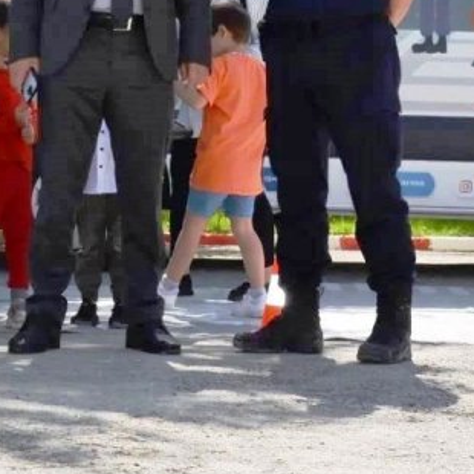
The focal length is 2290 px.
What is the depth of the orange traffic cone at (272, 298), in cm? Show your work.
Edges: (275, 264), (267, 325)
Physical size ≈ 25.3 cm
Size in pixels = sqrt((275 - 267)^2 + (325 - 264)^2) = 62 px
Depth = focal length * physical size / size in pixels = 2290 * 25.3 / 62 = 934.5 cm
